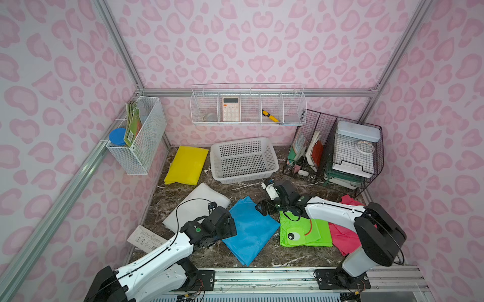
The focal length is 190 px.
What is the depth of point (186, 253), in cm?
53.0
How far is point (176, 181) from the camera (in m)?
1.032
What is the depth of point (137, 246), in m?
0.838
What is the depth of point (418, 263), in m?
0.780
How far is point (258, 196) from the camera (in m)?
0.994
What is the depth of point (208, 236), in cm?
58.2
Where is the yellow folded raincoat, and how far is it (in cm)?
(186, 167), 111.8 cm
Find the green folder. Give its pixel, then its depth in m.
(292, 155), 1.120 m
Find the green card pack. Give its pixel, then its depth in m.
(134, 125), 0.743 m
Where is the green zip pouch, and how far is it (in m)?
(329, 173), 0.959 m
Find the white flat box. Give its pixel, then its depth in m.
(354, 157), 0.890 m
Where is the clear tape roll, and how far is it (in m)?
(209, 117), 0.940 m
